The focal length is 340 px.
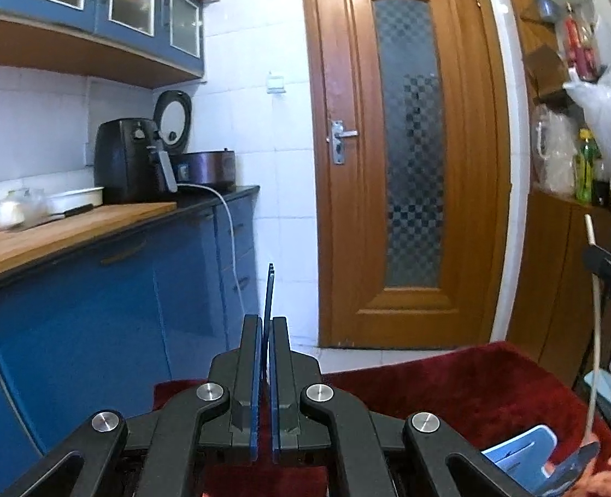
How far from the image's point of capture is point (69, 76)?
89.6cm

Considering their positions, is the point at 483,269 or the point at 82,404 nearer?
the point at 82,404

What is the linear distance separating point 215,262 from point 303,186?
542 mm

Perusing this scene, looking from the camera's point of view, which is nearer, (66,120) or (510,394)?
(510,394)

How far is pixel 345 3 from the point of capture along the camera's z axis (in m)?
1.167

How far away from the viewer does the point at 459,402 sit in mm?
393

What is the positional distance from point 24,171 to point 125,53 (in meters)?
0.519

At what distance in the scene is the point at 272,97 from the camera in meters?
1.359

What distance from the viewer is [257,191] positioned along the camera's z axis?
148.2 cm

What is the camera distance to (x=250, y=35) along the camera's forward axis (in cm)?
129.2

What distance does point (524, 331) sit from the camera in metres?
1.142

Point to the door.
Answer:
(407, 147)

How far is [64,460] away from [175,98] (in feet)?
4.803

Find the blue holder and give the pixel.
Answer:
[522, 456]

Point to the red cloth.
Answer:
(467, 388)

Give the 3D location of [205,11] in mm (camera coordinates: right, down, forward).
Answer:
(-451, -1141, 1278)

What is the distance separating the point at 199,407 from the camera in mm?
69

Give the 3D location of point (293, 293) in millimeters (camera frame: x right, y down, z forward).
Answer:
(-57, 212, 1593)

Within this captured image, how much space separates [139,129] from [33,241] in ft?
1.977
